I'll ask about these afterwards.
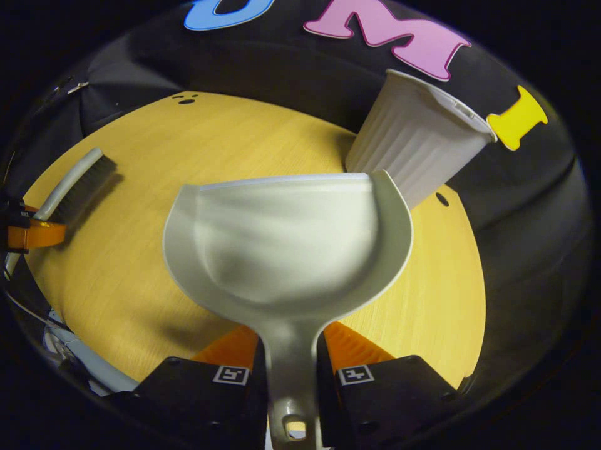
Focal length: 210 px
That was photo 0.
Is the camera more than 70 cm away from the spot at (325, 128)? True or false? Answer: false
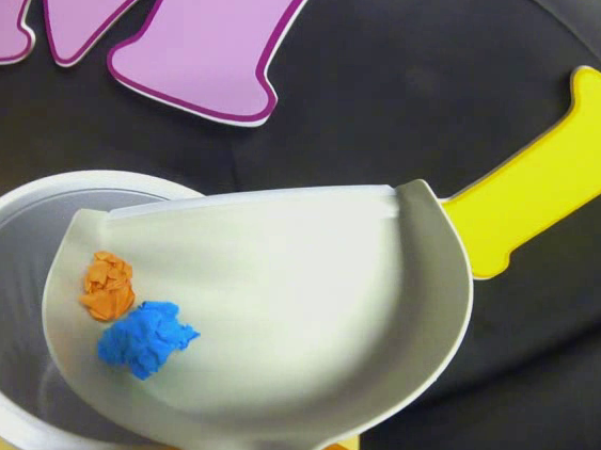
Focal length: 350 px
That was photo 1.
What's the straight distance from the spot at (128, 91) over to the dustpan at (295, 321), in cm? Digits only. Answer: 26.5
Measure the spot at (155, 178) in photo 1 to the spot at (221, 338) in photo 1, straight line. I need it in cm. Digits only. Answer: 18.2
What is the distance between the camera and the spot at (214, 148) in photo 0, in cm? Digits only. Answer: 34.5
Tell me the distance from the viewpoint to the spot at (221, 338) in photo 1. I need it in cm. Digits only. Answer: 16.0
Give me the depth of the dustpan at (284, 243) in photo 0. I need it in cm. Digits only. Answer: 17.2
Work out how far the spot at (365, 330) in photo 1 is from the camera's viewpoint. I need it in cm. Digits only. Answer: 16.1
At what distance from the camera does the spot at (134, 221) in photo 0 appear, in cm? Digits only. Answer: 21.5
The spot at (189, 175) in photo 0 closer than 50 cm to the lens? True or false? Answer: true
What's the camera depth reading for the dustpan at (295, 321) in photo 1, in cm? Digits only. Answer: 16.8
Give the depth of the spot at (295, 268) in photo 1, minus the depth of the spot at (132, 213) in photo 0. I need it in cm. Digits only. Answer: -3.8
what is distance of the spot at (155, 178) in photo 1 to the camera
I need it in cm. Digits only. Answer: 27.5
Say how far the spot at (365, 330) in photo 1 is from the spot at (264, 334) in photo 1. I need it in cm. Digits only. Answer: 5.1
